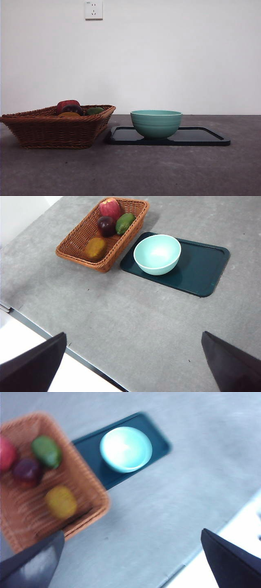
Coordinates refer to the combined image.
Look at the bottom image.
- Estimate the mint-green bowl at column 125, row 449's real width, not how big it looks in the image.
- around 12.1 cm
